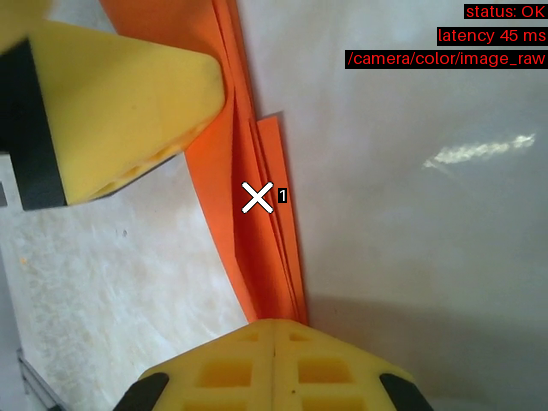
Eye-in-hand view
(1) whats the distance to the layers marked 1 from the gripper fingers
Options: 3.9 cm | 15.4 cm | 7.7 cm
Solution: 3.9 cm
